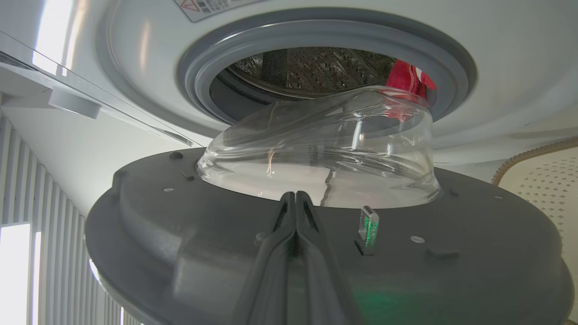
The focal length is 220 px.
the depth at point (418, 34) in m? Looks like 0.130 m.
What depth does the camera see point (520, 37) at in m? Approximately 0.120 m.
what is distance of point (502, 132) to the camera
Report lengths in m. Maybe 0.286 m.
